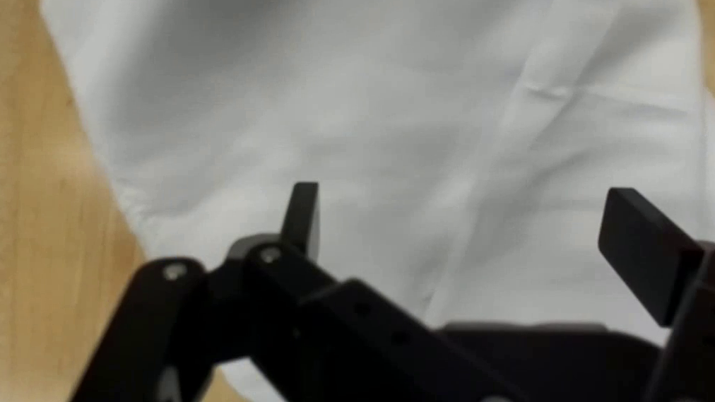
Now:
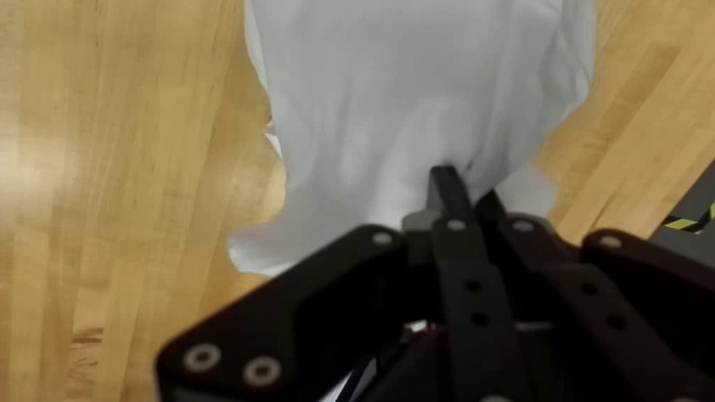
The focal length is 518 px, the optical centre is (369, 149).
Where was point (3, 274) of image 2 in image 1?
out of view
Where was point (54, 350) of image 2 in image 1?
out of view
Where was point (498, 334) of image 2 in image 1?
on the gripper
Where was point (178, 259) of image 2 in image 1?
out of view
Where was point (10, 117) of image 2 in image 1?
out of view
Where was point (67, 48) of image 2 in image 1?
out of view
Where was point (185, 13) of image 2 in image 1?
out of view
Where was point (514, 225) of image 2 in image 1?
on the gripper
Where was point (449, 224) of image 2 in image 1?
on the gripper
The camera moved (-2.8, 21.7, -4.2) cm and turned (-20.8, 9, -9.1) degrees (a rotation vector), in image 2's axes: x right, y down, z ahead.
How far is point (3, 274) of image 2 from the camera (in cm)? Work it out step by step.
Match in image 1: out of view, so can't triangulate
Depth by eye: about 44.1 cm
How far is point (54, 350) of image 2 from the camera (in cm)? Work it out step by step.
Match in image 1: out of view, so can't triangulate
Depth by eye: about 49.3 cm
